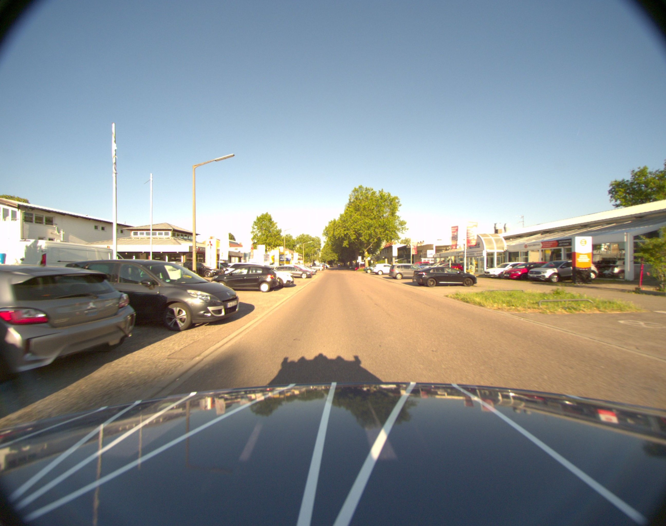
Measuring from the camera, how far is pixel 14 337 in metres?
2.69

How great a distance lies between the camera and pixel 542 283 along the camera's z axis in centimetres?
1539

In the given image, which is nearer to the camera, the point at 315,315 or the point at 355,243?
the point at 315,315

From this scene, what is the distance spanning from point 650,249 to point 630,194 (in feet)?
187

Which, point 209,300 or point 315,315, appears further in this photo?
point 315,315

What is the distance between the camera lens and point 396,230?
4877cm

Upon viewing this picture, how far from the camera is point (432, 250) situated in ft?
151

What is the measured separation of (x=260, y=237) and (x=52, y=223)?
1318 inches

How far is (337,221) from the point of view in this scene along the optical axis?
162 ft

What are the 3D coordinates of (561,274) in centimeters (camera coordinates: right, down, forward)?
(1638, 61, 1690)

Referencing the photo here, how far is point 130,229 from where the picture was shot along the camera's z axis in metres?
33.5

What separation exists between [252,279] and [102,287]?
9273 mm

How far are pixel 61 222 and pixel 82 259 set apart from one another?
89.3ft

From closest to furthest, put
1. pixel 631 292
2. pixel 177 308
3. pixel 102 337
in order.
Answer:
pixel 102 337 < pixel 177 308 < pixel 631 292

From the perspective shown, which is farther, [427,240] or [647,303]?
[427,240]

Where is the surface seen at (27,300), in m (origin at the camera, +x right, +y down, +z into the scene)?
(-3.82, 0.43, 2.91)

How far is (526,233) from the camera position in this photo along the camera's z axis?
1214 inches

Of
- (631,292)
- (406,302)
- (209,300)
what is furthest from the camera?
(631,292)

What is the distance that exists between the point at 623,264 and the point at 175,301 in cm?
2545

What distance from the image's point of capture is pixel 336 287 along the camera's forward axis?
15243mm

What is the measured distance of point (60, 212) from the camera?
95.1ft

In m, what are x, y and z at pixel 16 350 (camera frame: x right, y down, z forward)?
(-3.56, 0.95, 2.62)

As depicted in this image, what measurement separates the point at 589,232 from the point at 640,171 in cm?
4646
